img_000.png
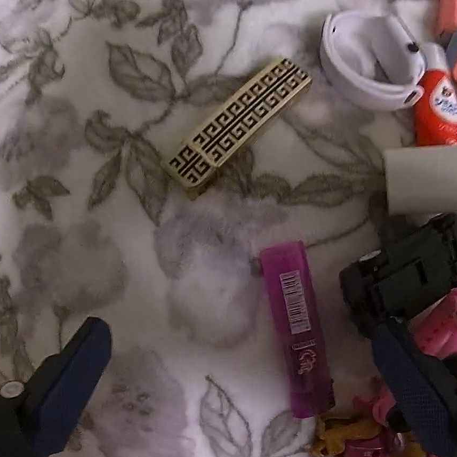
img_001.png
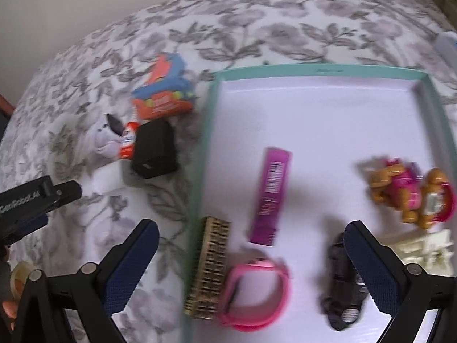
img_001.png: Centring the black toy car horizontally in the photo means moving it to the left.
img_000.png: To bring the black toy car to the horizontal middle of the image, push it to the left.
